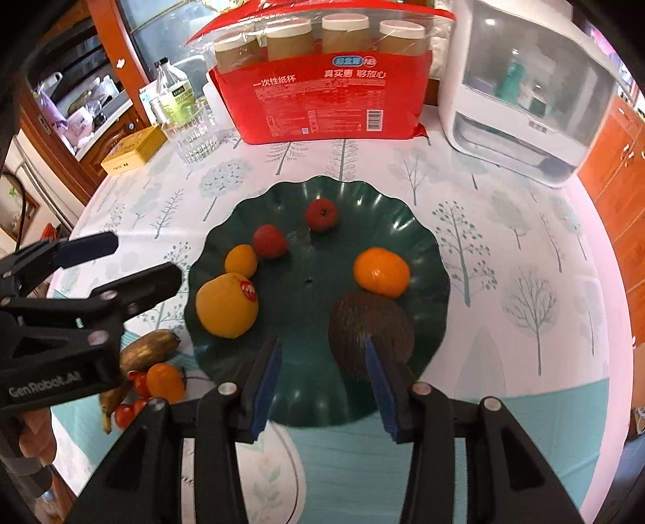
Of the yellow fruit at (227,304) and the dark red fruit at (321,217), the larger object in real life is the yellow fruit.
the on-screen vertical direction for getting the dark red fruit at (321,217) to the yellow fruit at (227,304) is down
